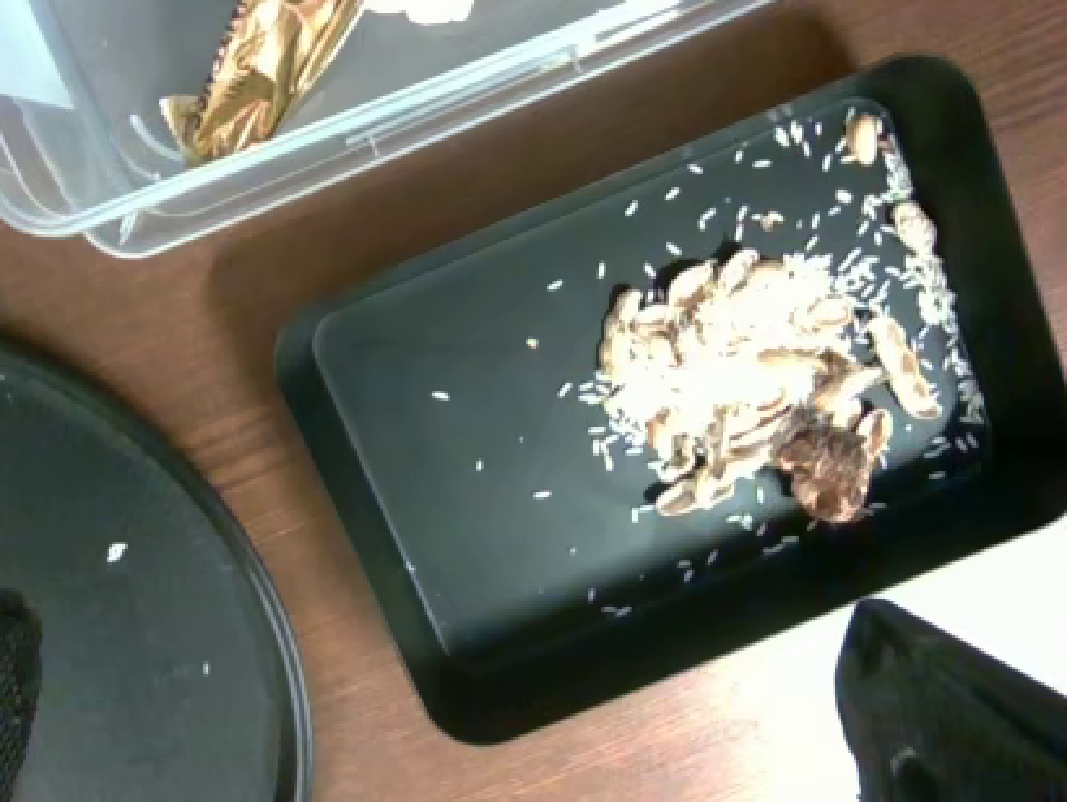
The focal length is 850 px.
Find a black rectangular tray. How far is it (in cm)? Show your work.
Location: (511, 545)
Opposite edges: (355, 545), (1028, 267)
Size in the image = sqrt((1028 - 355)^2 + (545 - 267)^2) = 728 px
Real size: about 27.3 cm
Depth = focal length * real size / size in the image = 850 * 27.3 / 728 = 31.9 cm
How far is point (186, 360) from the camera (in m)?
0.345
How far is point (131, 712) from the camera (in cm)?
36.0
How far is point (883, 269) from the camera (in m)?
0.340
